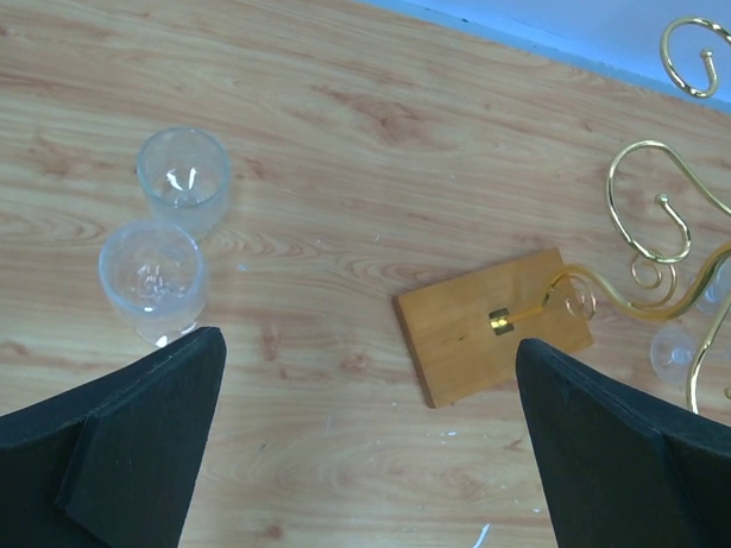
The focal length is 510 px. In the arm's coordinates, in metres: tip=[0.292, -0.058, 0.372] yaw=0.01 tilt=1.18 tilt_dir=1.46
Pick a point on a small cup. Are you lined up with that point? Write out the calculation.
Small cup: at (152, 268)
Spot straight below the gripper: (257, 402)
Error right in the image ≈ -0.087 m
Error up in the image ≈ 0.073 m
Image right, in the arm's axes = (cos(yaw), sin(yaw)) = (cos(0.01), sin(0.01)) = (1.000, 0.010)
Image up, in the arm's axes = (-sin(yaw), cos(yaw)) = (-0.010, 1.000)
Move = error right × image right + error up × image up = -0.087 × (1.000, 0.010) + 0.073 × (-0.010, 1.000) = (-0.088, 0.072) m
Target = tip + move = (0.292, -0.058) + (-0.088, 0.072) = (0.204, 0.014) m
Length of the move = √((-0.088)² + 0.072²) = 0.114 m
Lined up (within 0.02 m)? 0.114 ≥ 0.02, so no
